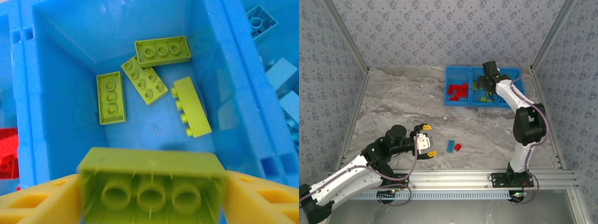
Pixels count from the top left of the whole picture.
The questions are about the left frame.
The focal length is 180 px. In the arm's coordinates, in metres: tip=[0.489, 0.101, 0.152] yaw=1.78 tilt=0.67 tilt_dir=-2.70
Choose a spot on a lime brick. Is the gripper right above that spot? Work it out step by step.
Lime brick: at (149, 177)
Where the gripper would land: (152, 181)
Error right in the image: about 0.002 m
Error up in the image: about 0.004 m
Image right, in the arm's axes = (cos(yaw), sin(yaw)) = (cos(1.78), sin(1.78)) = (-0.208, 0.978)
Image up, in the arm's axes = (-sin(yaw), cos(yaw)) = (-0.978, -0.208)
Move = error right * image right + error up * image up = 0.002 * (-0.208, 0.978) + 0.004 * (-0.978, -0.208) = (-0.004, 0.001) m
Target = tip + move = (0.489, 0.101) + (-0.004, 0.001) = (0.485, 0.102) m
Distance to move = sqrt((-0.004)^2 + 0.001^2) = 0.004 m
Lined up (within 0.02 m)? 0.004 < 0.02, so yes
